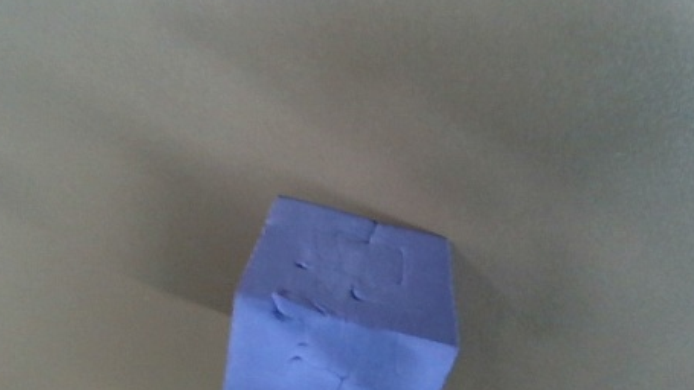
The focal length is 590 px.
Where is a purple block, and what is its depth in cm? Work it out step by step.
Location: (345, 337)
Edge pixels: (234, 312), (450, 367)
Size in the image = sqrt((450 - 234)^2 + (367 - 312)^2) = 223 px
Actual size ≈ 6.1 cm
Depth = focal length * actual size / size in the image = 590 * 6.1 / 223 = 16.1 cm
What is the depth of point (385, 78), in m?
0.182
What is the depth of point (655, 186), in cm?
18.7
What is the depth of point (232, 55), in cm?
18.5
